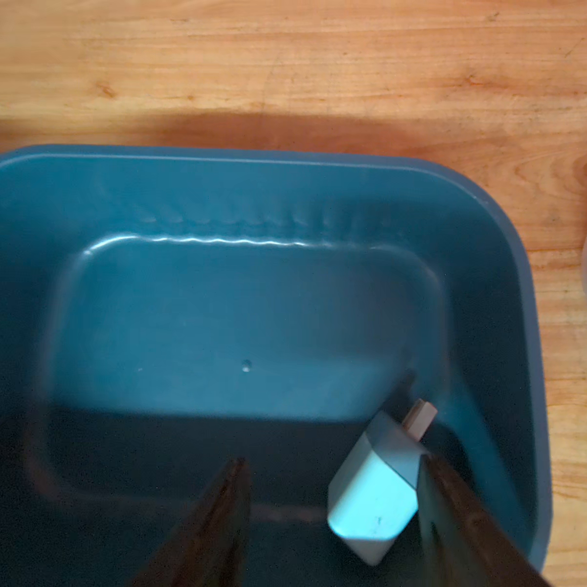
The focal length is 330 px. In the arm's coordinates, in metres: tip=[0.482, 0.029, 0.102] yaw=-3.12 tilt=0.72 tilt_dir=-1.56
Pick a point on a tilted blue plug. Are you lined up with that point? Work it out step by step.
Tilted blue plug: pixel (375, 504)
Where the gripper would land if it went straight down: (333, 430)
Offset right in the image ≈ 0.016 m
Offset up in the image ≈ -0.019 m
Image right, in the arm's axes = (cos(yaw), sin(yaw)) = (cos(-3.12), sin(-3.12)) = (-1.000, -0.022)
Image up, in the arm's axes = (-sin(yaw), cos(yaw)) = (0.022, -1.000)
Move = offset right × image right + offset up × image up = 0.016 × (-1.000, -0.022) + (-0.019) × (0.022, -1.000) = (-0.016, 0.019) m
New position = tip + move = (0.482, 0.029) + (-0.016, 0.019) = (0.466, 0.048) m
Distance to move = √((-0.016)² + 0.019²) = 0.025 m
Lined up (within 0.02 m)? 0.025 ≥ 0.02, so no
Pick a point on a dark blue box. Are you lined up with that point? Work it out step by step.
Dark blue box: pixel (230, 192)
Where the gripper would land if it went straight down: (333, 430)
Offset right in the image ≈ -0.050 m
Offset up in the image ≈ 0.103 m
Image right, in the arm's axes = (cos(yaw), sin(yaw)) = (cos(-3.12), sin(-3.12)) = (-1.000, -0.022)
Image up, in the arm's axes = (-sin(yaw), cos(yaw)) = (0.022, -1.000)
Move = offset right × image right + offset up × image up = -0.050 × (-1.000, -0.022) + 0.103 × (0.022, -1.000) = (0.052, -0.102) m
New position = tip + move = (0.482, 0.029) + (0.052, -0.102) = (0.534, -0.073) m
Distance to move = √(0.052² + (-0.102)²) = 0.114 m
Lined up (within 0.02 m)? 0.114 ≥ 0.02, so no
